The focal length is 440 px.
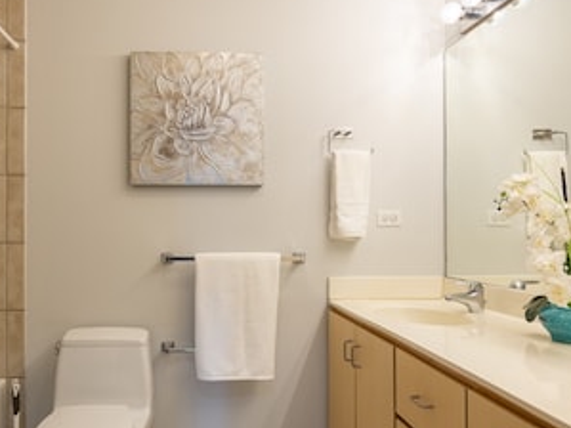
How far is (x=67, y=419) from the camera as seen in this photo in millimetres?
1388

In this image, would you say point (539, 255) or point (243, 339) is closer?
point (539, 255)

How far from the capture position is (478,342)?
4.24 feet

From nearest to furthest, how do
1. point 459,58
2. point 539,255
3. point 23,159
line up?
point 539,255 < point 23,159 < point 459,58

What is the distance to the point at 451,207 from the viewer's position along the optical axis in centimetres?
206

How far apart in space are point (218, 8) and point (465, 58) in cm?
105

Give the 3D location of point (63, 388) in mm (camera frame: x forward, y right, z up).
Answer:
(1569, -864, -677)

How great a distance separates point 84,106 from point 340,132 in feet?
3.59

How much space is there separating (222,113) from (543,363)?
53.5 inches

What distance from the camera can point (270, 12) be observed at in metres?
1.94

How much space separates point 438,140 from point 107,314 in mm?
1626

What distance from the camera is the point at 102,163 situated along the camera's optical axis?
1.76 metres

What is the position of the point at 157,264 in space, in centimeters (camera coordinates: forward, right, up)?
(181, -56, -22)

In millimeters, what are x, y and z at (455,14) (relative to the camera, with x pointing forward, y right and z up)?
(1992, 669, 820)

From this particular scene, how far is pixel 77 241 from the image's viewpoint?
1.74m

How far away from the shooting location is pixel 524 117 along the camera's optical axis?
5.56 feet

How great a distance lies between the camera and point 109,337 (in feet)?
5.35

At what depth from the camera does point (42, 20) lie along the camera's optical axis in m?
1.74

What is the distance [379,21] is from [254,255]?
116cm

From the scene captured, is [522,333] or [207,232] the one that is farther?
[207,232]

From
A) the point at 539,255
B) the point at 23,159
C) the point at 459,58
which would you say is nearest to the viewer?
the point at 539,255

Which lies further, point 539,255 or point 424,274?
point 424,274

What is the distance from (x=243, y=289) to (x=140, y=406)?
598 mm
